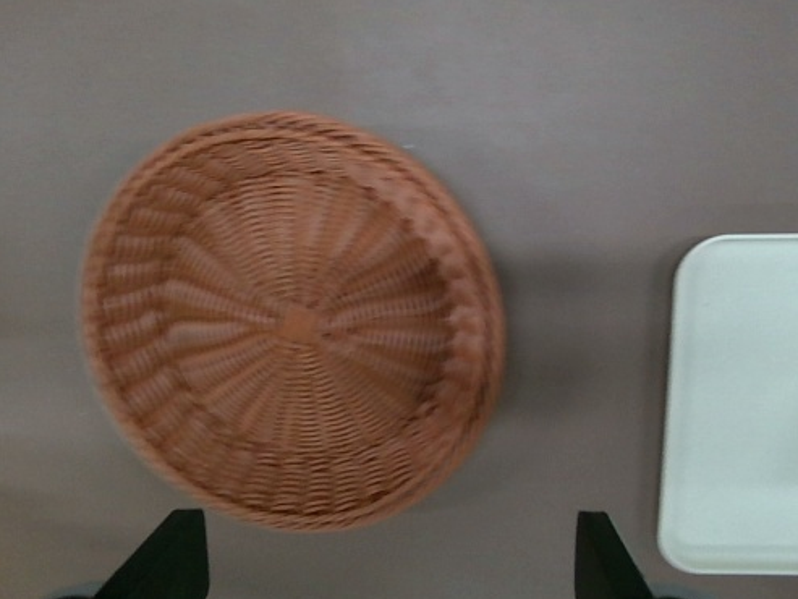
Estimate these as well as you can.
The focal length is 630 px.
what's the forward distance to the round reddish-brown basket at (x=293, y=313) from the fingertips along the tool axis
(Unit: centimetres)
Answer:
About 30.6 centimetres
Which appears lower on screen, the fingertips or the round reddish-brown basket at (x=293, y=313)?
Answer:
The fingertips
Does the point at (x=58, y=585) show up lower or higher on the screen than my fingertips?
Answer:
Lower
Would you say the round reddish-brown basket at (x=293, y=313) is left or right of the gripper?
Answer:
Left
